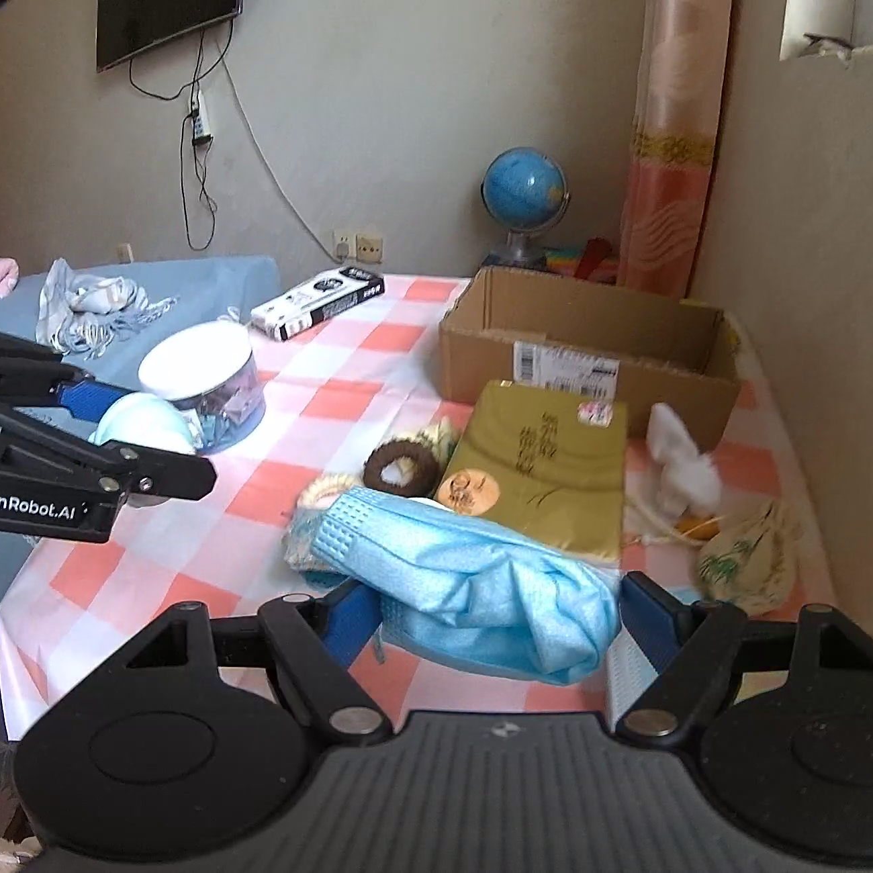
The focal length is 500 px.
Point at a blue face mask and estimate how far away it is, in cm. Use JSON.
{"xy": [472, 595], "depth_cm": 11.6}
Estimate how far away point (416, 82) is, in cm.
105.0
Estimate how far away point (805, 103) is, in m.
0.360
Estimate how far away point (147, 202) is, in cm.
133.1
